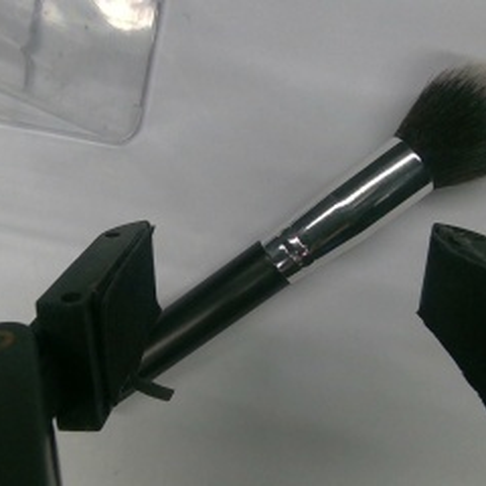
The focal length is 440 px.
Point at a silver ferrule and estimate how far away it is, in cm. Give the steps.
Location: (387, 183)
Endpoints: (275, 266), (418, 159)
Size in pixels = √((418 − 275)² + (266 − 159)²) = 179 px
True size ≈ 5.1 cm
Depth = focal length × true size / size in pixels = 440 × 5.1 / 179 = 12.5 cm
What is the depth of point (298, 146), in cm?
14.7
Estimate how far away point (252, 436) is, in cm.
15.5
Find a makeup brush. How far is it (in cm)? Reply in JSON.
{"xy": [462, 136], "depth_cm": 12.0}
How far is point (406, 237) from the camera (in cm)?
14.7
